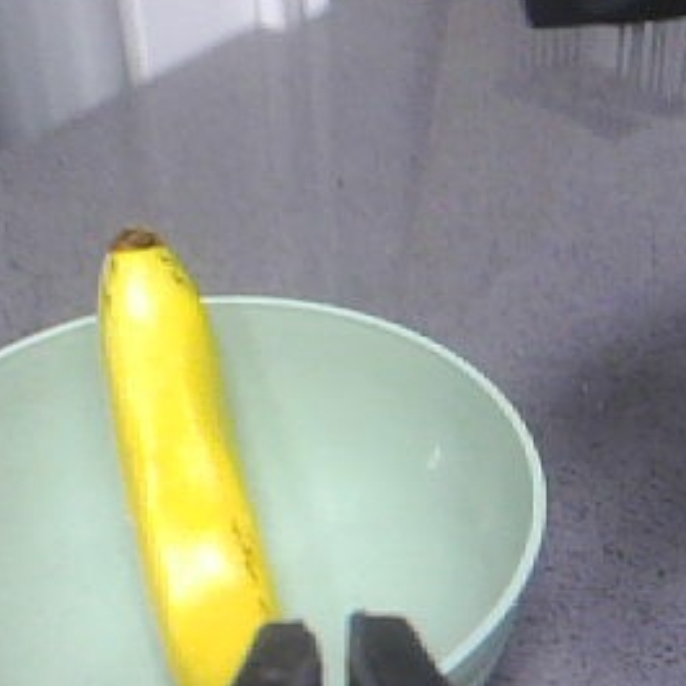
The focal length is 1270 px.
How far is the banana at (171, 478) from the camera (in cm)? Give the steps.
Physical size ≈ 3.6 cm
Endpoints: (125, 490), (238, 462)
Size in pixels = √((238 - 125)² + (490 - 462)²) = 116 px
Depth = focal length × physical size / size in pixels = 1270 × 3.6 / 116 = 39.4 cm
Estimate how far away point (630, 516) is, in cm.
48.8
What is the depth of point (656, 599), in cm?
45.3
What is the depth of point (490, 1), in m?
0.921
